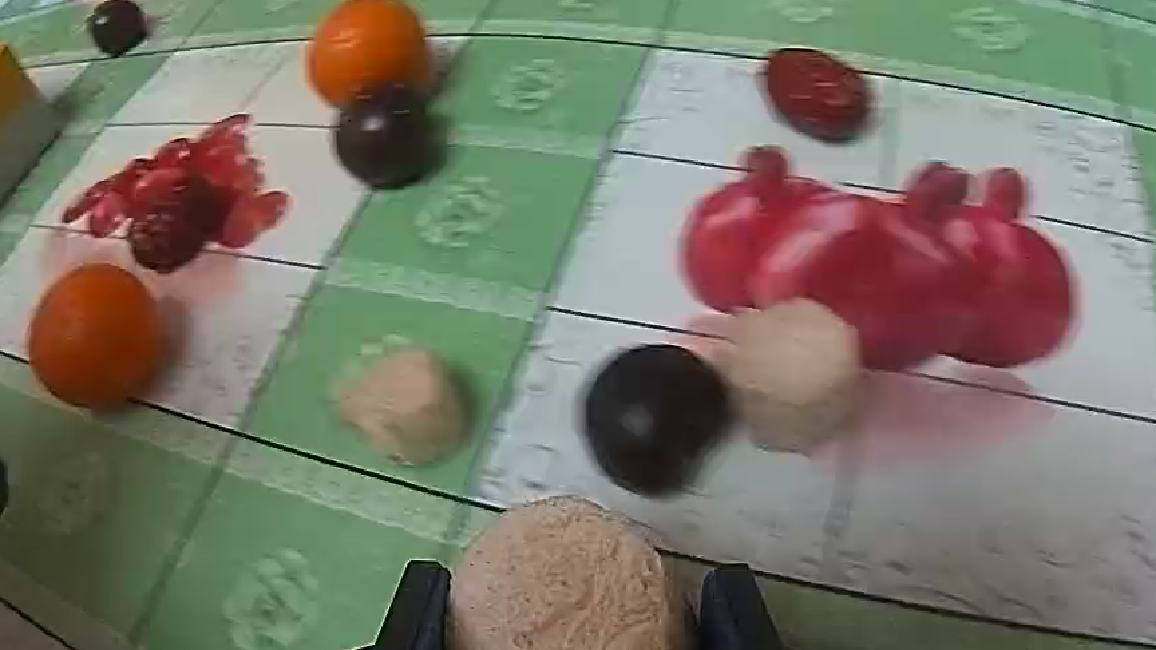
| the dark round fruit at 653,405 span across (millimetres) | 23 |
| further back: the beige chunk at 571,641 or the orange at 95,333 | orange |
